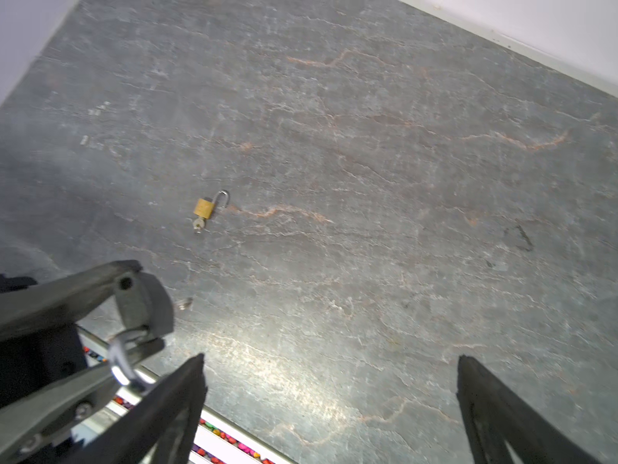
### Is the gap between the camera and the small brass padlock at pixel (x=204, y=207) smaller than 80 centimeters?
Yes

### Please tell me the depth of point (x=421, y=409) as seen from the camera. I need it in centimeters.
It's roughly 35.8 centimeters from the lens.

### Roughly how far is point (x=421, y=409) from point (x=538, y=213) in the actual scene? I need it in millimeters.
About 331 millimeters.

